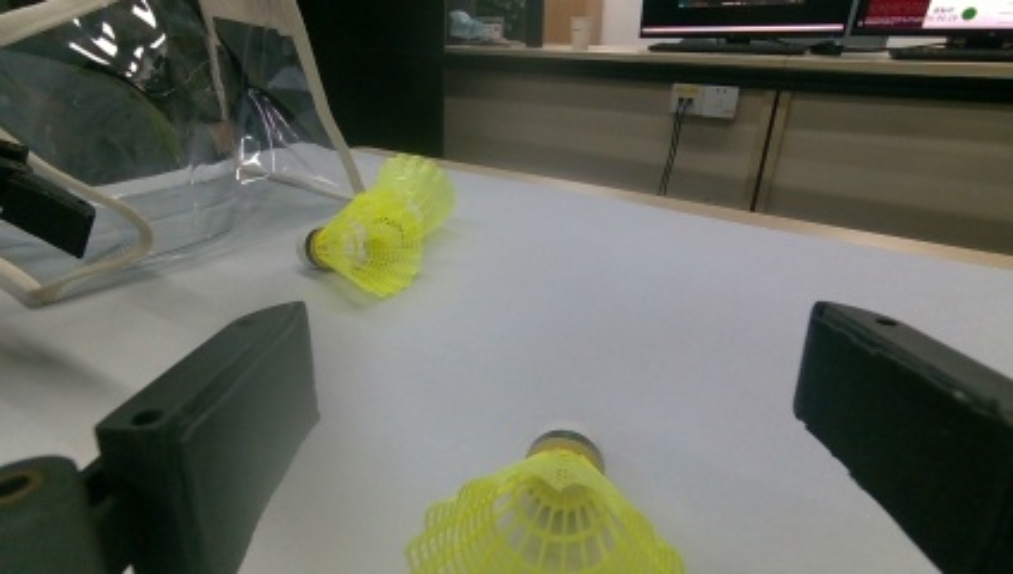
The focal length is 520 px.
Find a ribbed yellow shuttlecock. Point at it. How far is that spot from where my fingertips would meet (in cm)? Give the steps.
Where the fingertips would meet: pixel (547, 316), depth ≈ 11.2 cm
Ribbed yellow shuttlecock: pixel (412, 175), depth ≈ 37.4 cm
Ahead = object depth − fingertip depth = 37.4 − 11.2 = 26.2 cm
Right of the fingertips ≈ -7.6 cm
Down from the fingertips ≈ -8.6 cm
Distance = √(ahead² + right² + down²) = √(26.2² + (-7.6)² + (-8.6)²) = 28.6 cm
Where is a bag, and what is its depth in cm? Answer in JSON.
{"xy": [163, 101], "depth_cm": 31.6}
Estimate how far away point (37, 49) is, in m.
0.26
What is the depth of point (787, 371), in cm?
24.6
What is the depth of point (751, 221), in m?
0.49
